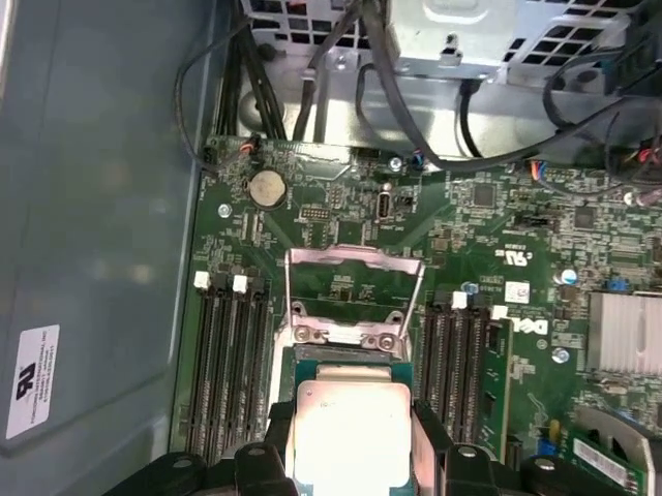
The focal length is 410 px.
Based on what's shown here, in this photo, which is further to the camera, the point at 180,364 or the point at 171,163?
the point at 180,364

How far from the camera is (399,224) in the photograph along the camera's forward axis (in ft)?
0.763

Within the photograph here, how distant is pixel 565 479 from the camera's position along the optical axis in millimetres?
96

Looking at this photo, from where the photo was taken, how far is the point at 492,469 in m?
0.099

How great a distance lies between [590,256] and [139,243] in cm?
23.6

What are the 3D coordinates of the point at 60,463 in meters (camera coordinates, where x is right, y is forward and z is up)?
(-0.090, 0.136, -0.071)

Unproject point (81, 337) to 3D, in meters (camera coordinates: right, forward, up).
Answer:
(-0.086, 0.141, -0.030)

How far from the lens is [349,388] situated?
15.1 cm

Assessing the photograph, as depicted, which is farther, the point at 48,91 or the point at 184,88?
the point at 184,88

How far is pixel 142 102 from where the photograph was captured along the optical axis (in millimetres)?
166

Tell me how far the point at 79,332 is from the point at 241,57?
18.9cm

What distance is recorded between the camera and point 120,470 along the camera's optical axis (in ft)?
0.592

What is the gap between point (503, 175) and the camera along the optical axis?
234 millimetres

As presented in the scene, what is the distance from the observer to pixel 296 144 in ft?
0.778

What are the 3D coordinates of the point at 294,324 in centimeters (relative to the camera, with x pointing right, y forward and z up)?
(-1.9, 22.3, -3.9)

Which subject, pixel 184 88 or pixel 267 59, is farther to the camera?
pixel 267 59

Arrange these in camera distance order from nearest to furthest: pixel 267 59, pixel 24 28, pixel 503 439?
pixel 24 28, pixel 503 439, pixel 267 59

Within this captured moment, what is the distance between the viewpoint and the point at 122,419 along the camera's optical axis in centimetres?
17.6

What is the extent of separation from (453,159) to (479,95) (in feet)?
0.148

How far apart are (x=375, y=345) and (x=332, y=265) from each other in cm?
5.0

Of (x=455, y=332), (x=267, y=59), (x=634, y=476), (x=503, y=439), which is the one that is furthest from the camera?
(x=267, y=59)

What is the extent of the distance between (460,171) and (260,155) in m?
0.113

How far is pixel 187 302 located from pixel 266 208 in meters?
0.069
